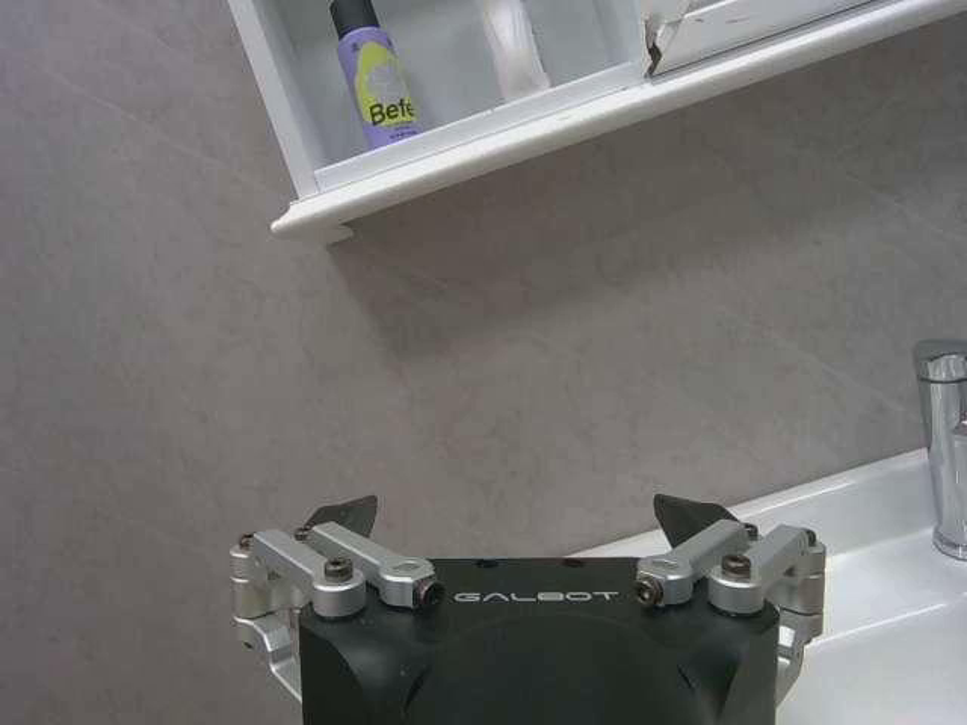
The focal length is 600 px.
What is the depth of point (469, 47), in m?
0.378
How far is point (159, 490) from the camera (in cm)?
43.0
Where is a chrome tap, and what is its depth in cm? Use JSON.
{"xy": [939, 358], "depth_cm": 35.0}
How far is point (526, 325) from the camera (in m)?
0.413
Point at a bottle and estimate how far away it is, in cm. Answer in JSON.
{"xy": [367, 56], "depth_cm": 33.1}
